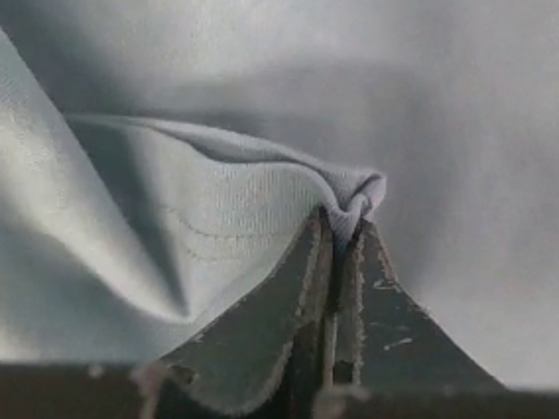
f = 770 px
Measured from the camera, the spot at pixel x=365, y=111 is 177mm away.
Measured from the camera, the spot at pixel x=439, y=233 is 190mm away.
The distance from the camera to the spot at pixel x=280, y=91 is 176mm.
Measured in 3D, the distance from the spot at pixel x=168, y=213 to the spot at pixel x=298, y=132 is 35mm.
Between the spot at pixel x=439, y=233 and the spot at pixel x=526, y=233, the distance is 22mm.
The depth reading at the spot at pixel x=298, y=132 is 180mm.
